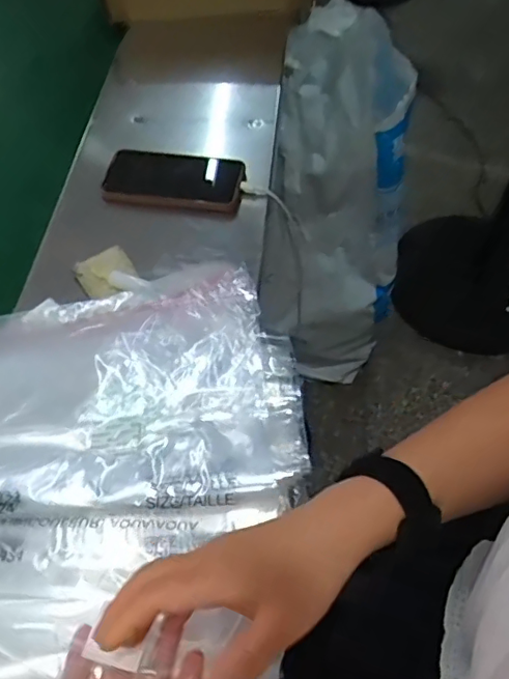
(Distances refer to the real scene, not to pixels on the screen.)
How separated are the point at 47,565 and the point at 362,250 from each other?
805 millimetres

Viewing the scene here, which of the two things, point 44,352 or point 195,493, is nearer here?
point 195,493

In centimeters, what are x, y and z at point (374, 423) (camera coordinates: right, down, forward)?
(25.9, 18.1, 126.0)

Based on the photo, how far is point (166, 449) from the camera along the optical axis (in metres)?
0.447

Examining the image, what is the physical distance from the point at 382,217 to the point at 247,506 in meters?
0.688

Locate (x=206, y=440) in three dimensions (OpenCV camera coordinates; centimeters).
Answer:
(-3.7, 7.8, 45.1)

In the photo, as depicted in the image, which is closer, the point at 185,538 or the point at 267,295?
the point at 185,538

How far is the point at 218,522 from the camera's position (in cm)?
43.1

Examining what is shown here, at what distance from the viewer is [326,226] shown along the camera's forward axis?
1036 millimetres

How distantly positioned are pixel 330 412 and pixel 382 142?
0.615 m

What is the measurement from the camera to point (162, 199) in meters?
0.657

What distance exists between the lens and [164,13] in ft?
3.898

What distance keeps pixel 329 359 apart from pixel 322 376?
44mm

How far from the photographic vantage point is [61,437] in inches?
17.94

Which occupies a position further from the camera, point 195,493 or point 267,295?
point 267,295

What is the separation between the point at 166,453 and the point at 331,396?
0.885m

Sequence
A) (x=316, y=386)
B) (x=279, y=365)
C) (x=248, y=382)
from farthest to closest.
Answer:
1. (x=316, y=386)
2. (x=279, y=365)
3. (x=248, y=382)

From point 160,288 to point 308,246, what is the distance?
55.8cm

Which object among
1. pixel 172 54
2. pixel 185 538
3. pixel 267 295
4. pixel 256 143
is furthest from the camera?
pixel 267 295

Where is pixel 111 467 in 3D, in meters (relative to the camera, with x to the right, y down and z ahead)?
(-0.107, 0.096, 0.436)

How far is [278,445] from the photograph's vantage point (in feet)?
1.524

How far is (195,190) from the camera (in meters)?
0.650

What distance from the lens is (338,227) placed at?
1032 mm
